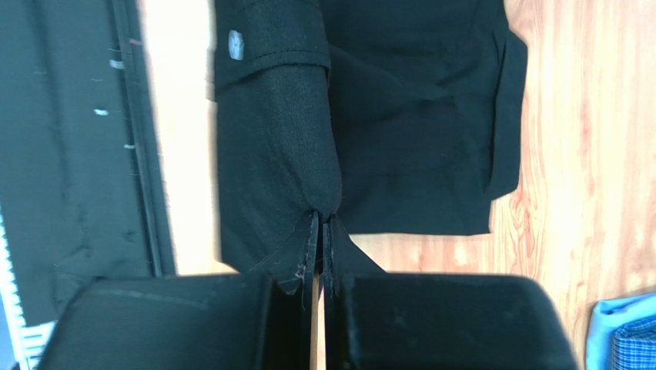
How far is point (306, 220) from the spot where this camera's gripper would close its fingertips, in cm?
1.8

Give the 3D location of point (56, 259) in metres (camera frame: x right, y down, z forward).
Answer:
(-0.245, 0.070, 0.301)

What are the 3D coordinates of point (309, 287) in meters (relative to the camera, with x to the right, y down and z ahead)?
(-0.003, 0.023, 0.074)

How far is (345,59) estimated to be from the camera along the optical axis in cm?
30.8

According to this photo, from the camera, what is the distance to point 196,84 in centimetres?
30.0

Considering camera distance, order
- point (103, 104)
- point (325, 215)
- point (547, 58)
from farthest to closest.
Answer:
point (547, 58) → point (103, 104) → point (325, 215)

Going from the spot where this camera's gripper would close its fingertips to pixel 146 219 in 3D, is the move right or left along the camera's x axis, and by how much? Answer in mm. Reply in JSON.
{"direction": "left", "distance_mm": 166}

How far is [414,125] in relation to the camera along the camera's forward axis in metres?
0.329

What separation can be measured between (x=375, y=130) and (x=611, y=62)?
25.9 centimetres

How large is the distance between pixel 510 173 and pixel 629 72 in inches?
6.48

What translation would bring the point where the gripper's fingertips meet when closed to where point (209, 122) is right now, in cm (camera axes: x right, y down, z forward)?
(-10.5, -7.3, 15.6)

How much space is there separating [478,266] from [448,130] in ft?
0.490

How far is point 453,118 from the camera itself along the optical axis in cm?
33.0

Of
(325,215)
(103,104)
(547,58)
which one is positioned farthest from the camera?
(547,58)

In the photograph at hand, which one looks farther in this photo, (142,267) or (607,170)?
(607,170)

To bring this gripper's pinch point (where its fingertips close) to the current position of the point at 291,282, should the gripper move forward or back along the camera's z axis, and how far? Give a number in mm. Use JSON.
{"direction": "back", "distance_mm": 76}

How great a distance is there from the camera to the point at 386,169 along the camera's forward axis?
332mm

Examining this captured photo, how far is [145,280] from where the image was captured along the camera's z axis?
0.035 metres

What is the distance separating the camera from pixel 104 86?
0.950 ft

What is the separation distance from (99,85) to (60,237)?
143 mm

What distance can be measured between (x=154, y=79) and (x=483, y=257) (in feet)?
1.218

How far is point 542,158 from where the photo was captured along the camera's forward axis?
34.7 cm

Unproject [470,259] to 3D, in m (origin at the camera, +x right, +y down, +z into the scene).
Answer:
(0.156, 0.082, 0.352)

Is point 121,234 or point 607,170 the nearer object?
point 121,234

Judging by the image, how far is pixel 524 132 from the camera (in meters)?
0.341

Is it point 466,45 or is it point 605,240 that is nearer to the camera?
point 466,45

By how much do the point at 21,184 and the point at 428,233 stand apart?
38.1 centimetres
